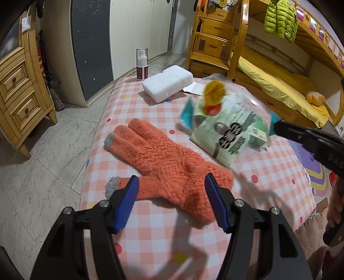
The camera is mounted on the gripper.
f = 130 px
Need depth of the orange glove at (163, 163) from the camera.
Approximately 16.9 centimetres.

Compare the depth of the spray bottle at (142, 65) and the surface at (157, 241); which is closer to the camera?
The surface at (157, 241).

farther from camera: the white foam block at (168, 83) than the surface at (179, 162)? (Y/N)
Y.

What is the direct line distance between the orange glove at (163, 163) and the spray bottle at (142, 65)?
Approximately 28.7 centimetres.

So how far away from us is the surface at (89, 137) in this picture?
Approximately 72.1 centimetres.

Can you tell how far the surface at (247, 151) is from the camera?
Approximately 21.1 centimetres.

